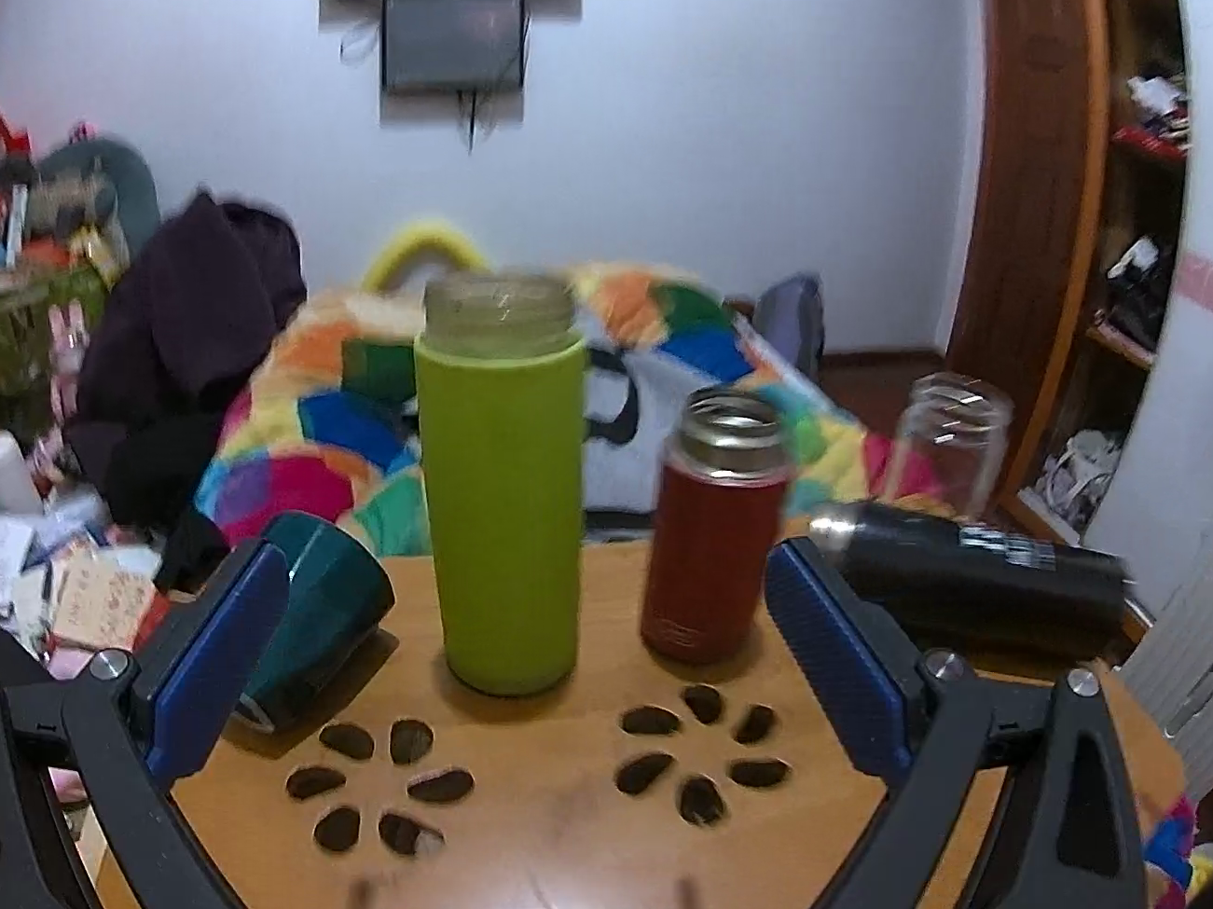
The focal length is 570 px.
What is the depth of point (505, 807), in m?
0.179
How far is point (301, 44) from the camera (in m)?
1.382
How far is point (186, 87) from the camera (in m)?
1.363
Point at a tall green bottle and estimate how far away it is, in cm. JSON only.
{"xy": [499, 355], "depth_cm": 18.4}
